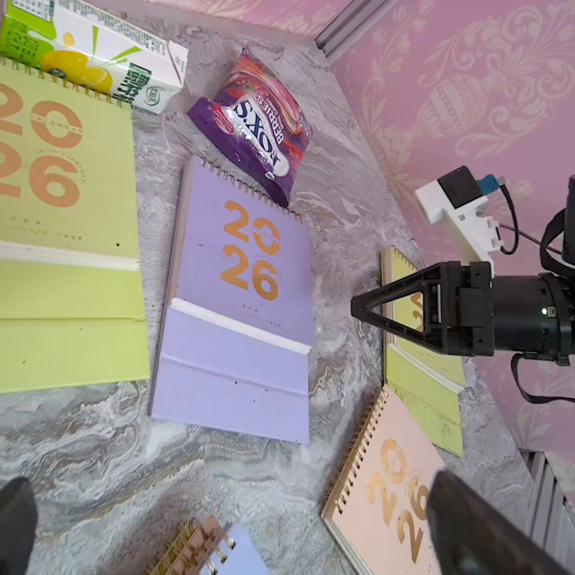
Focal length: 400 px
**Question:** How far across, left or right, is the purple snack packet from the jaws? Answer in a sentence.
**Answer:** The lateral shift required before the jaws line up with the purple snack packet is 0.7 in to the right.

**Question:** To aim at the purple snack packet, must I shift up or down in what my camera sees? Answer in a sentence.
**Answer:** As shown by the wrist cam, the gripper reaches the purple snack packet in aim by moving up.

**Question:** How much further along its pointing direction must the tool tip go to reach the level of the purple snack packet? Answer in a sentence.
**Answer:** Along where the gripper points, the separation between its tips and the purple snack packet is 13.8 in.

